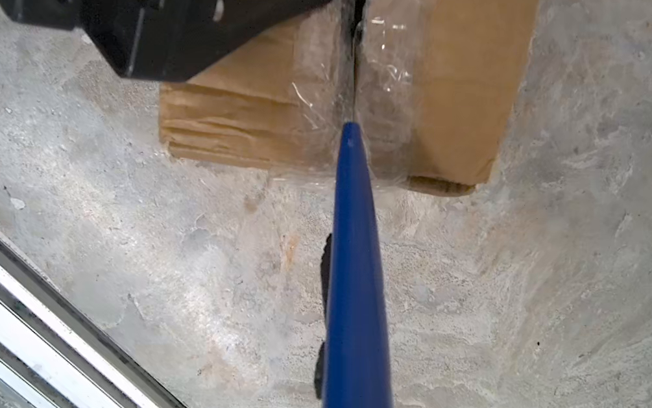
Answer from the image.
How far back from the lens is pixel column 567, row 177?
Roughly 348 millimetres from the viewpoint.

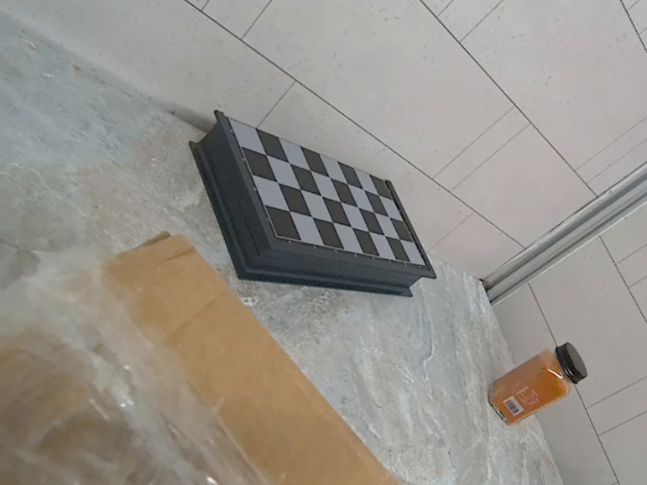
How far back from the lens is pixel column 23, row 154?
Roughly 374 millimetres from the viewpoint.

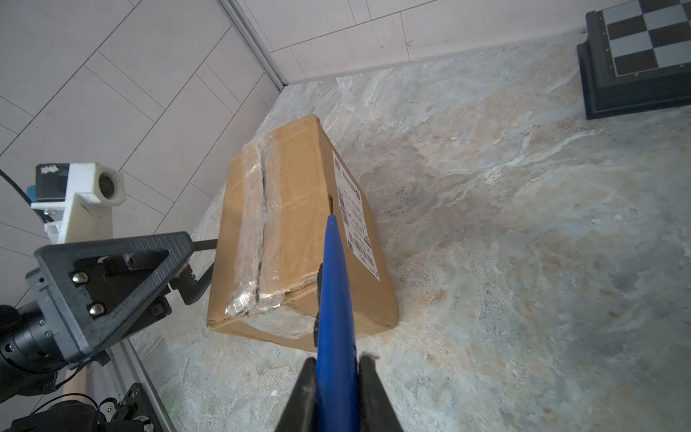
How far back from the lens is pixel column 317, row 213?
Roughly 196 millimetres from the viewpoint.

